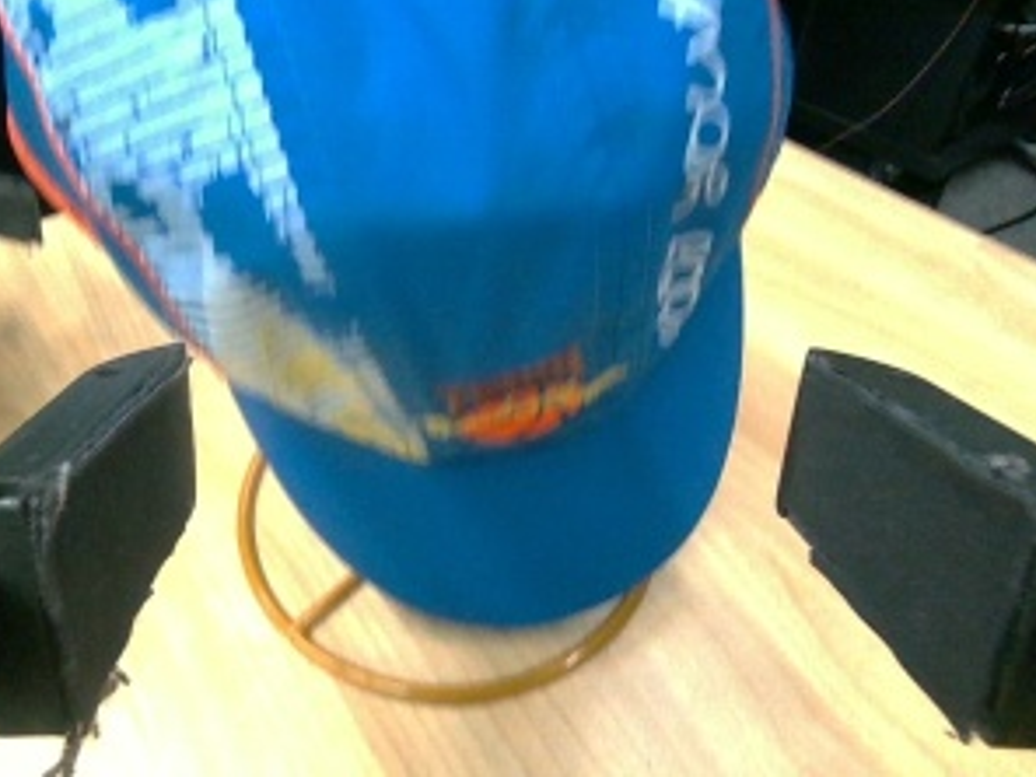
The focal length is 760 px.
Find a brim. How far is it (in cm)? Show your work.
Position in the image: (509, 537)
Edges: (316, 531), (733, 411)
Size in the image = sqrt((733 - 316)^2 + (531 - 411)^2) = 434 px
Physical size: about 12.8 cm
Distance = focal length * physical size / size in the image = 760 * 12.8 / 434 = 22.4 cm
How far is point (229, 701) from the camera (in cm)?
24.3
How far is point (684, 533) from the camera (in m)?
0.232
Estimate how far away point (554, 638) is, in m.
0.253
